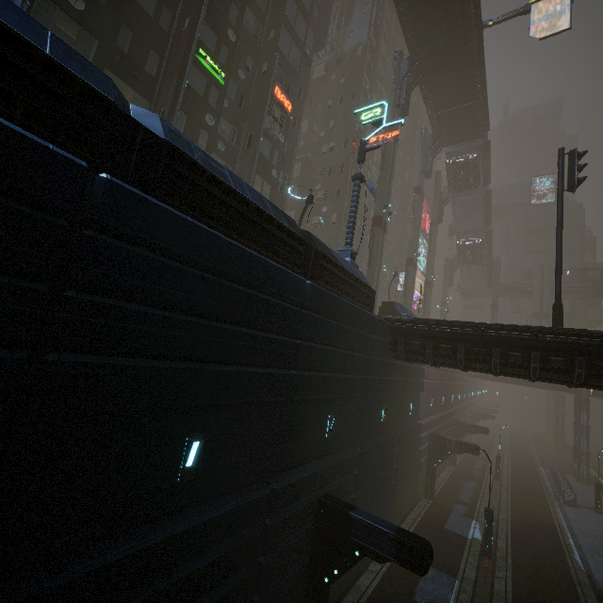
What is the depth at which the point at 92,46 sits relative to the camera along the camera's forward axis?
42.6 ft

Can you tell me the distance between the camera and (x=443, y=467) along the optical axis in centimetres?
3216

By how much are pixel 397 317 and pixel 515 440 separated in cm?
6062

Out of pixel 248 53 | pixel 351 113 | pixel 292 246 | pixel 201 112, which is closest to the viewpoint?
pixel 292 246

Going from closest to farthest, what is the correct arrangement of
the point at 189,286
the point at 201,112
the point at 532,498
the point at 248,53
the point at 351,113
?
the point at 189,286, the point at 201,112, the point at 248,53, the point at 532,498, the point at 351,113

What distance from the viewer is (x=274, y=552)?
8.59 m

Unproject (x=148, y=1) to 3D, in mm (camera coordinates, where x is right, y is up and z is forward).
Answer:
(-8276, 16220, 16297)

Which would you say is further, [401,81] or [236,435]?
[401,81]

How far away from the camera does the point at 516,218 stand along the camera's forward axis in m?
66.6

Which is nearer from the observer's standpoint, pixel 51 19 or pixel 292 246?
pixel 292 246

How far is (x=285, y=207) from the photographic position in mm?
25844

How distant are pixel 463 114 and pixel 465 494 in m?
38.3

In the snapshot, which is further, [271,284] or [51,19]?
[51,19]

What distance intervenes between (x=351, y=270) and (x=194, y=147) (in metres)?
8.19

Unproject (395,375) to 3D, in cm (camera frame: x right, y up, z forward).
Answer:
(523, -413, 1683)

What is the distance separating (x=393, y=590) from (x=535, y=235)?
240ft

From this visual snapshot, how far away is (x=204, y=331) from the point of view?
6.28 m

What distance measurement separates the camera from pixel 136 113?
6074mm

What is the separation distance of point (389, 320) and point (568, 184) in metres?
11.4

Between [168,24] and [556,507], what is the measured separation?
4625 cm

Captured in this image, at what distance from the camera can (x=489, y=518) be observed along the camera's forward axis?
17.4 m

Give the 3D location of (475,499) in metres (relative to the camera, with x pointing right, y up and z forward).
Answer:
(14.55, -16.60, 25.23)

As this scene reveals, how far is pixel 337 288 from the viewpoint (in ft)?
40.3
